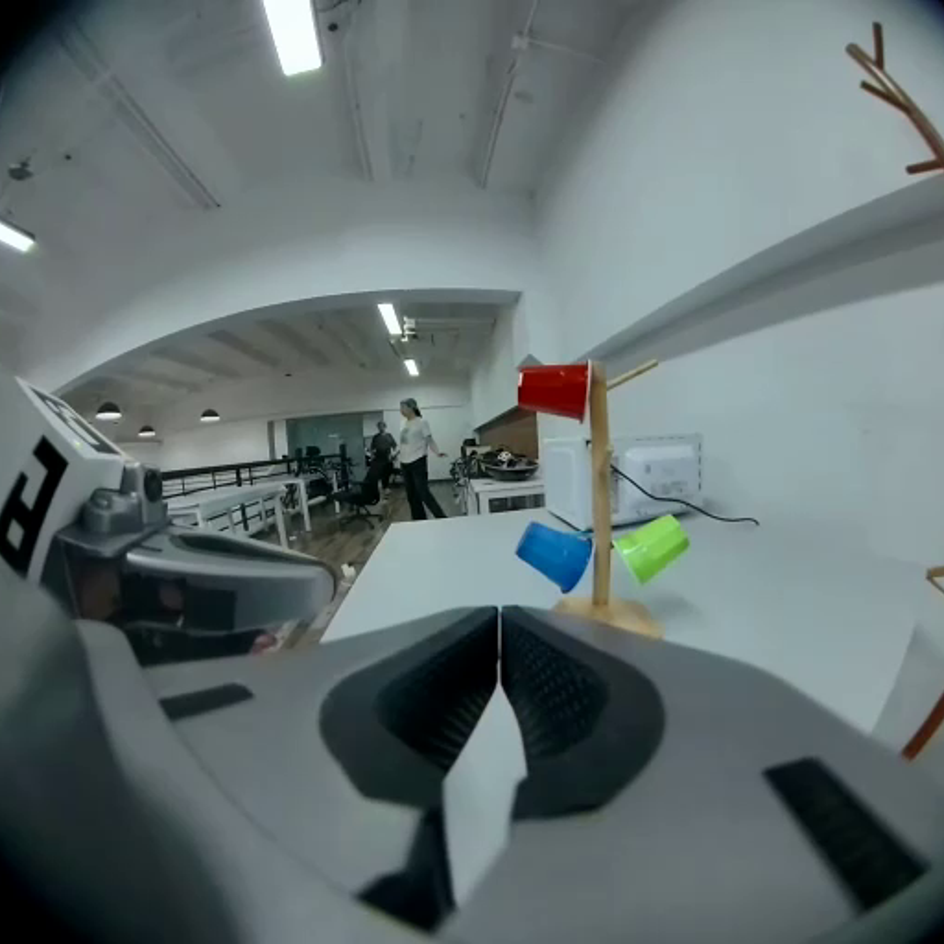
Operator: how long is the thing, the red cup @ (552, 388)
(A) 2.9 cm
(B) 1.8 cm
(C) 4.6 cm
(D) 7.4 cm
Robot: (D)
Operator: From where this photo was taken, how far away is the blue cup @ (559, 555)?
(A) 51.8 cm
(B) 29.4 cm
Robot: (B)
Operator: How about the red cup @ (552, 388), does it exceed 2 cm across?
(A) No
(B) Yes
Robot: (B)
Operator: Say the depth of the red cup @ (552, 388).
(A) 91.8 cm
(B) 28.7 cm
(C) 51.3 cm
Robot: (B)
